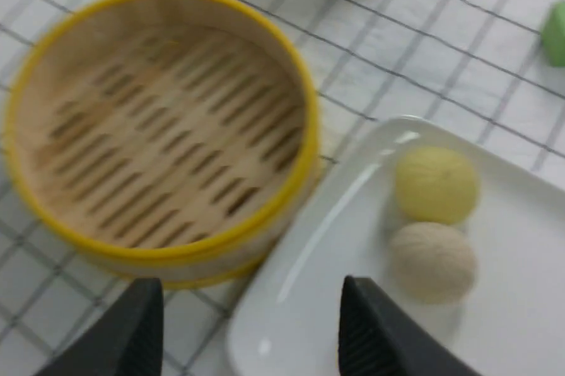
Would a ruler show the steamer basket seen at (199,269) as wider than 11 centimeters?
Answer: Yes.
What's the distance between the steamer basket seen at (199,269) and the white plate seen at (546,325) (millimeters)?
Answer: ~219 millimeters
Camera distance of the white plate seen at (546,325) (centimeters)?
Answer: Roughly 35.6 centimeters from the viewpoint.
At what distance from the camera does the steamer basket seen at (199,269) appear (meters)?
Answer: Roughly 0.369 meters from the viewpoint.
